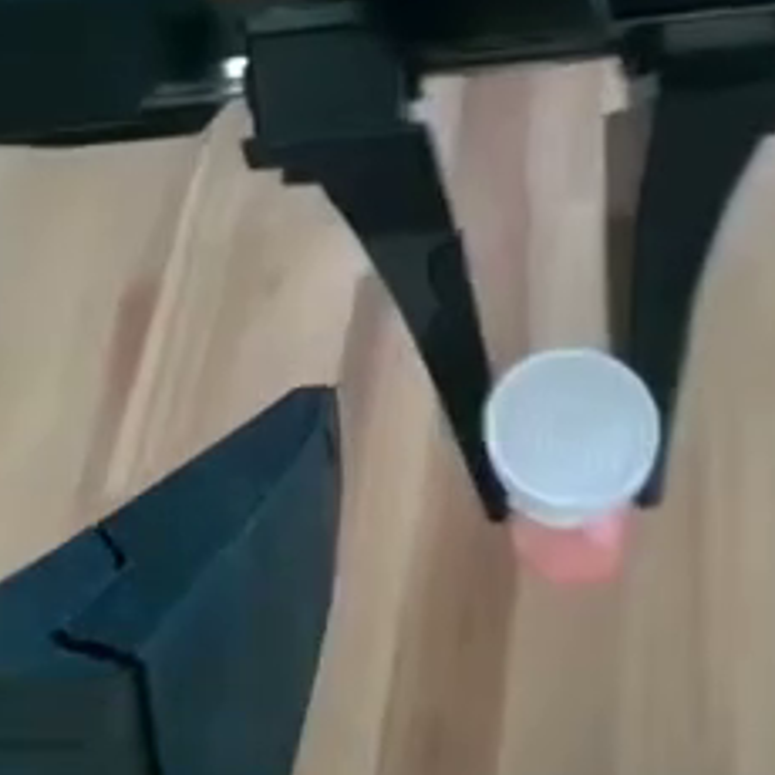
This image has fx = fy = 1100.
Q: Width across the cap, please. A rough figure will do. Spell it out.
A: three centimetres
